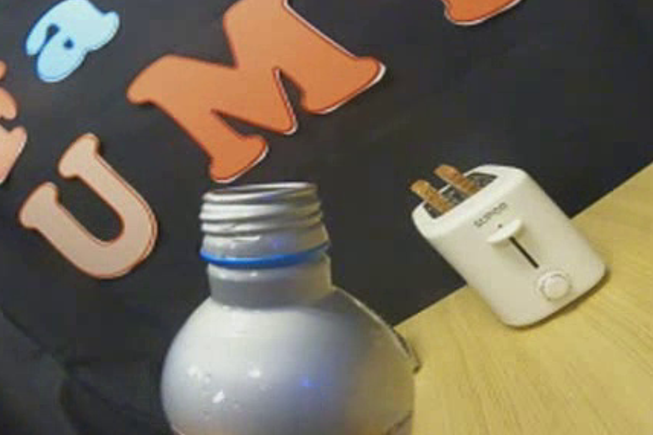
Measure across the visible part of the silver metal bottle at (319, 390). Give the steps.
Actual span ≈ 6.0 cm
Edges: (160, 377), (414, 399)
Span in pixels = sqrt((414 - 160)^2 + (399 - 377)^2) = 255 px
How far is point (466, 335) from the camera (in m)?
0.514
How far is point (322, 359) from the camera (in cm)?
10.3
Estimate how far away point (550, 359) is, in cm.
36.2
